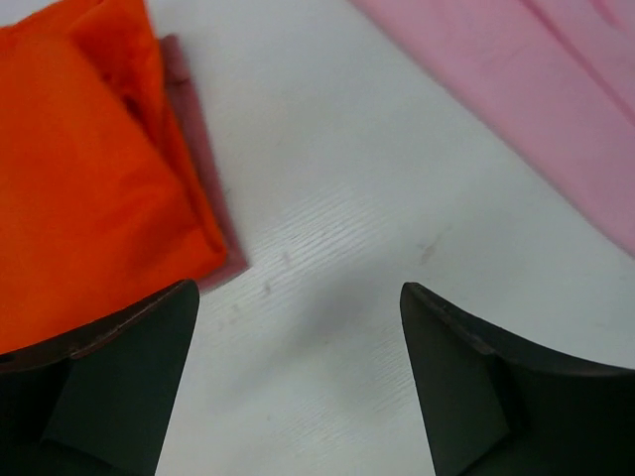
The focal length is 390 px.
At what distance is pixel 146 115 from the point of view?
264 mm

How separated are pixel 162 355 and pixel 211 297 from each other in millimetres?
199

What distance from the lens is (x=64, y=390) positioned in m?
0.07

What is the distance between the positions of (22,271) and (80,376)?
20.2cm

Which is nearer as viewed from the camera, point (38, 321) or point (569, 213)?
point (38, 321)

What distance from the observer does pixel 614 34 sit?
0.30m

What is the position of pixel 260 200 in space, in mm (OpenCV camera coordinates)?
(-42, -35, 312)

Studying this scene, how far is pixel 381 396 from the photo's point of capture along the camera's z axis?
30.0 centimetres

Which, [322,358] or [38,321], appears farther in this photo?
[322,358]

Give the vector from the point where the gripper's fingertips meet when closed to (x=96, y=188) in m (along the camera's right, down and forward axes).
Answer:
(-0.124, -0.050, 0.081)

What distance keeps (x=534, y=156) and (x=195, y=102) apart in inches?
10.74

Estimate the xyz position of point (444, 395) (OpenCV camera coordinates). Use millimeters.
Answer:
(35, 40, 101)

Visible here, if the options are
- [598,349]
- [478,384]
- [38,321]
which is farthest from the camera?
[598,349]

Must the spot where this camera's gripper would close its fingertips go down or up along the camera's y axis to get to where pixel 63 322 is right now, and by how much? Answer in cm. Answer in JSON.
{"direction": "down", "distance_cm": 3.1}

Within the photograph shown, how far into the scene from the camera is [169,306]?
121 mm

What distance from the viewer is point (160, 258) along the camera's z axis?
247mm

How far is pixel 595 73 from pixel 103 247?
0.38 meters

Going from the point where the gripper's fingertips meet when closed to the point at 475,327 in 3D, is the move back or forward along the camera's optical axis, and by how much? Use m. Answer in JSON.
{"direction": "back", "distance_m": 0.055}

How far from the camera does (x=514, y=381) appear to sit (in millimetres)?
67

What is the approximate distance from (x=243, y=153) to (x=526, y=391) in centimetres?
28.4

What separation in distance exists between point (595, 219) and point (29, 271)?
39.3cm

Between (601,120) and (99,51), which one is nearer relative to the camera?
(99,51)

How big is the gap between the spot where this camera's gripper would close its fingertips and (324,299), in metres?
0.16

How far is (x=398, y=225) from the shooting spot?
304 mm

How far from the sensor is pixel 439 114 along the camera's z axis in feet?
1.00

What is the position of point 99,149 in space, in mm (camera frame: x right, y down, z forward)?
(-126, -56, 226)

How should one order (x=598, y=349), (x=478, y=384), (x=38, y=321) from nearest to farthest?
(x=478, y=384) → (x=38, y=321) → (x=598, y=349)
